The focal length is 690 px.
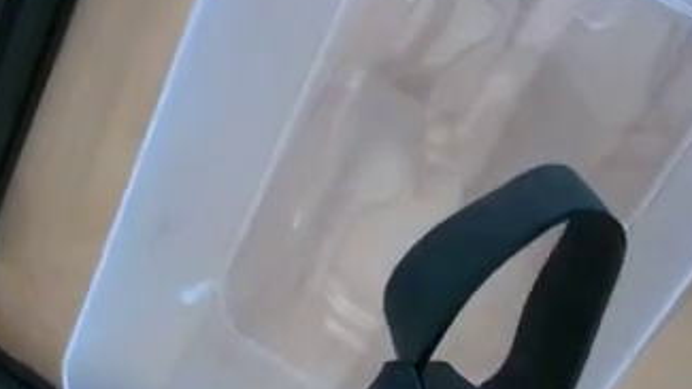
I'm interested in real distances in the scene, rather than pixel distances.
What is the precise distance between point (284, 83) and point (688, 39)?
129 mm

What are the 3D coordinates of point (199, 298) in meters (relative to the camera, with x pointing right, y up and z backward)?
(-0.059, -0.042, -0.270)

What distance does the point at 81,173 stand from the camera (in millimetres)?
275

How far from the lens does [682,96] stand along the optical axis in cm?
21.6

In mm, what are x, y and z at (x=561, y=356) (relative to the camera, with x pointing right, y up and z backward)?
(48, -36, -151)

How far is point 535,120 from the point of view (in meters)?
0.228

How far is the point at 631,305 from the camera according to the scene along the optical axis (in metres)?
0.229

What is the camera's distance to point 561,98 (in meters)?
0.225

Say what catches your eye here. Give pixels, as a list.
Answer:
- clear plastic bin (501,117)
- wide black rubber band (512,288)

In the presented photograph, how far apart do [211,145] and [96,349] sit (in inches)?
4.15

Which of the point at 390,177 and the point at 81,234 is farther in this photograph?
the point at 81,234

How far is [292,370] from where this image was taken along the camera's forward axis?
0.265 m

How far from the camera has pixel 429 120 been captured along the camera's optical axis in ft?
0.778

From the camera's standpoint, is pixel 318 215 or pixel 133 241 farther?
pixel 133 241

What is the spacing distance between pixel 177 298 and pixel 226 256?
0.029 meters

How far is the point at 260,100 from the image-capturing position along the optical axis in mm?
251

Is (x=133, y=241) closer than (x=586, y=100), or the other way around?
(x=586, y=100)

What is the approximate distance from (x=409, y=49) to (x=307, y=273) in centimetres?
8.7
